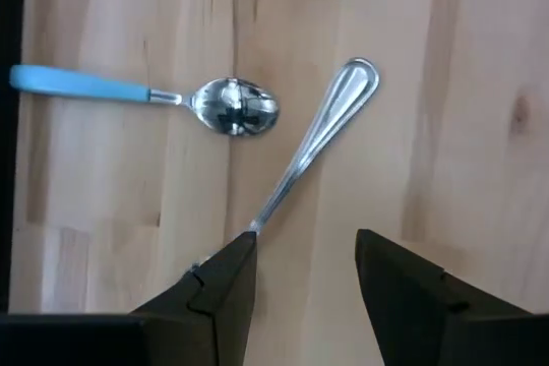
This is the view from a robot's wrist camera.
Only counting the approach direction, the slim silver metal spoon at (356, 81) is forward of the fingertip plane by 81 mm.
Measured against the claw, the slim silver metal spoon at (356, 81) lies right.
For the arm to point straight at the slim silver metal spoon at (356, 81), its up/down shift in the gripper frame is 48 mm up.
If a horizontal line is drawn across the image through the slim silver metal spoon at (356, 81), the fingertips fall below it.
